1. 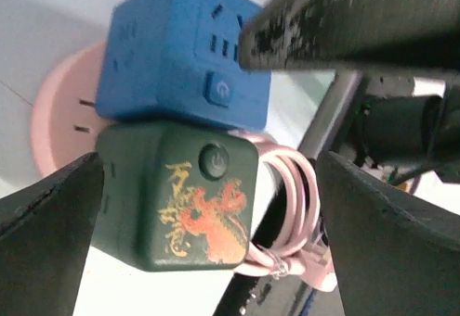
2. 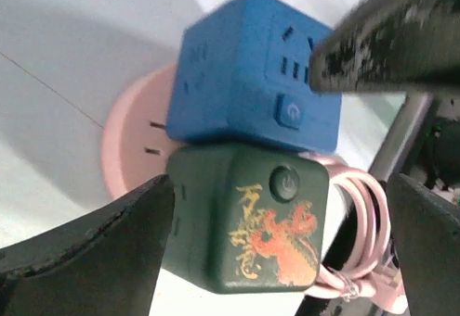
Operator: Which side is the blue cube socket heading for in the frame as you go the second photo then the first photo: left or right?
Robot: left
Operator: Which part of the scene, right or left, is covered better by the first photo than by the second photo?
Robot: right
